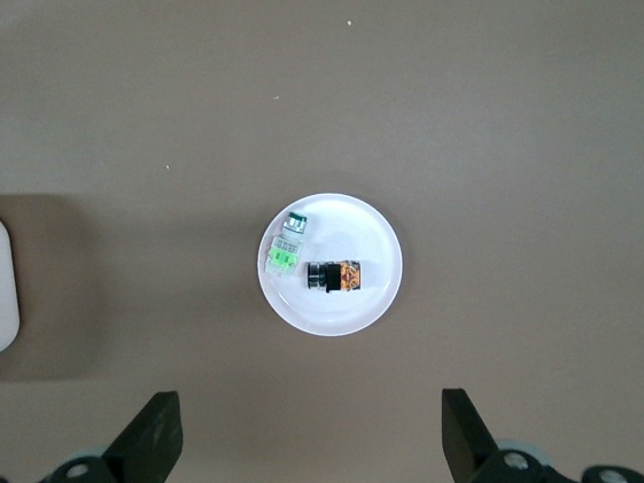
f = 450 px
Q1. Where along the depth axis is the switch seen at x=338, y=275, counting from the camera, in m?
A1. 0.557 m

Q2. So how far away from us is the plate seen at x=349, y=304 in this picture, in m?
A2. 0.585 m

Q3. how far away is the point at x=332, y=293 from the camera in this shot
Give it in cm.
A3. 58.5 cm

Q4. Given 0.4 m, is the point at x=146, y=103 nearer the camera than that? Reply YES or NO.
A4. NO

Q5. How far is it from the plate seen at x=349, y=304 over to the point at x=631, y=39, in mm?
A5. 483 mm

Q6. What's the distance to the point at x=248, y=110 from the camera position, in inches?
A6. 22.3 in

